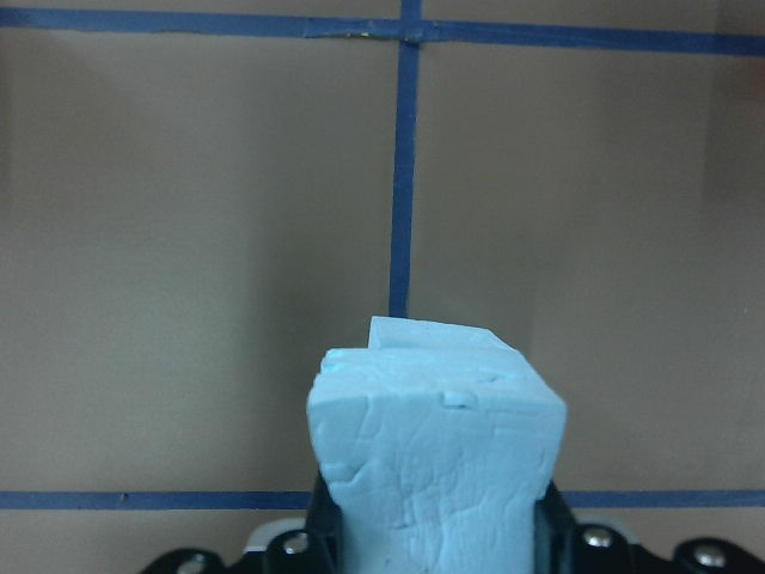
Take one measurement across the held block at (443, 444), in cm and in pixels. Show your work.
Physical size: about 5.9 cm
Edges: (312, 444), (560, 444)
Apparent size = 560 - 312 = 248 px
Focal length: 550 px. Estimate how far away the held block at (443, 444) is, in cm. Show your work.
Depth = focal length * physical size / apparent size = 550 * 5.9 / 248 = 13.1 cm
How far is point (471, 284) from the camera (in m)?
0.280
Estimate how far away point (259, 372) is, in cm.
28.2
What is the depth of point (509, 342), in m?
0.285
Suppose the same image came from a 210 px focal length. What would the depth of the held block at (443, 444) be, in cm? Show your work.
Depth = focal length * physical size / apparent size = 210 * 5.9 / 248 = 5.0 cm
